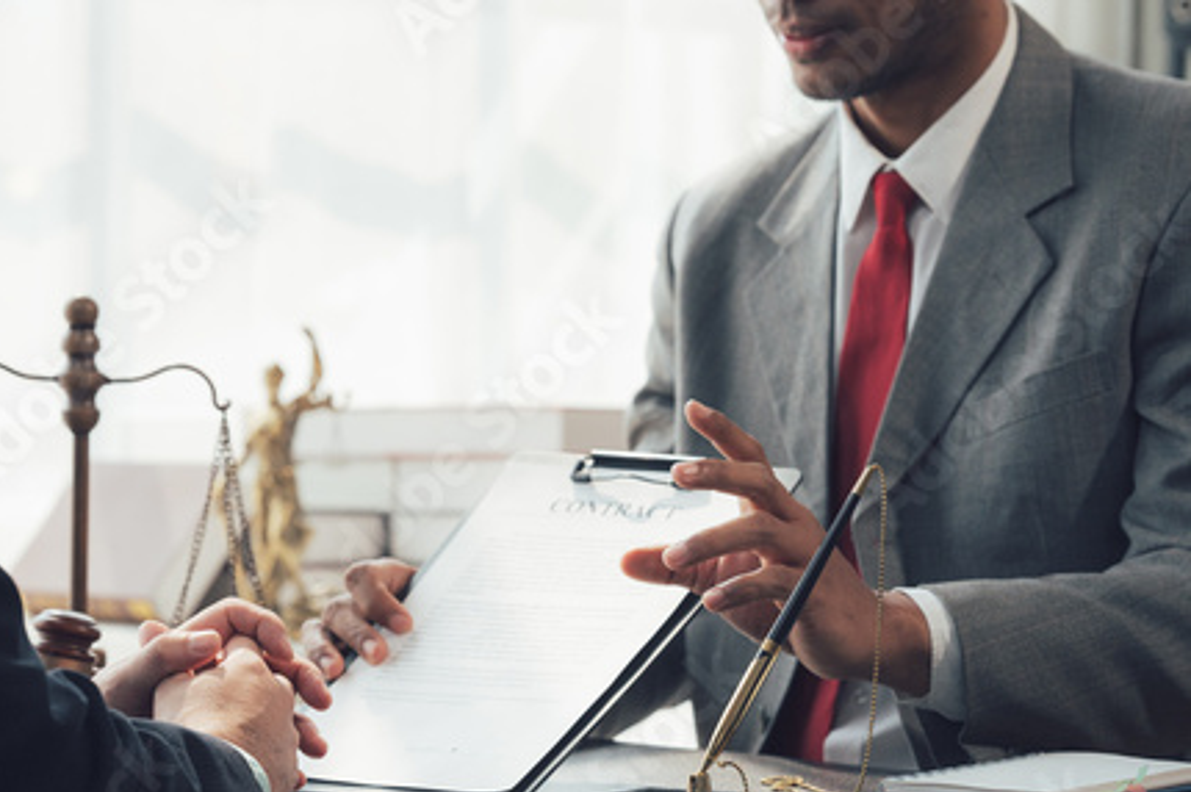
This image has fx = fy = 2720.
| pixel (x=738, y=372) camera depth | 1.94 meters |
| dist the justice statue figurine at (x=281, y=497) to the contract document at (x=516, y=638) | 0.85 meters |
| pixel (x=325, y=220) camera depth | 2.55 meters |
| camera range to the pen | 1.40 meters |
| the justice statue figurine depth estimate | 2.35 meters |
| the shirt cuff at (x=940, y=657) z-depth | 1.60 meters |
